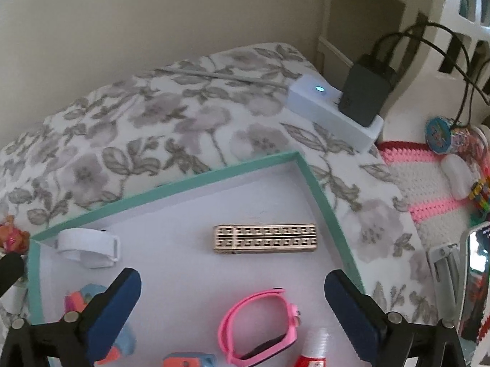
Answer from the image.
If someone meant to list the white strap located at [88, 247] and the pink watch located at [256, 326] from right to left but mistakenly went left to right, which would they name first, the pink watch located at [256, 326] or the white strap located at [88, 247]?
the white strap
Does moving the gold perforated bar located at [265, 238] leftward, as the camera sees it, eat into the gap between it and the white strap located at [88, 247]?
yes
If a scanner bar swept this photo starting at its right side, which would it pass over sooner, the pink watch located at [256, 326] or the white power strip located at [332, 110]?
the white power strip
